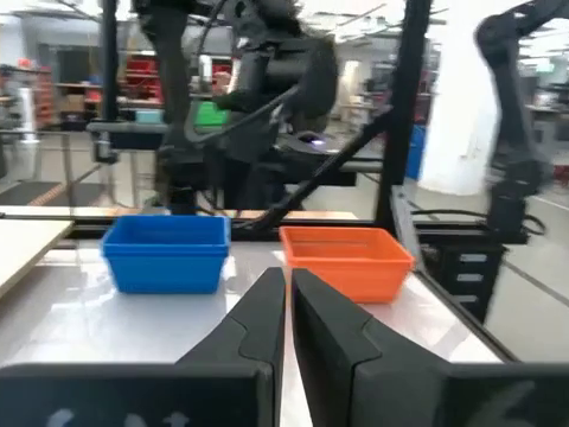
Compute the depth of the surface at 314,293 in camera coordinates. Give it in inches. -> 3.4
Which is closer: the surface at 269,108, the surface at 555,387? -> surface at 555,387
Can you tell me which is farther away, the surface at 256,341 or the surface at 217,147? -> surface at 217,147
So how far away from us is the surface at 203,220 in this picture, in inches? -> 21.2
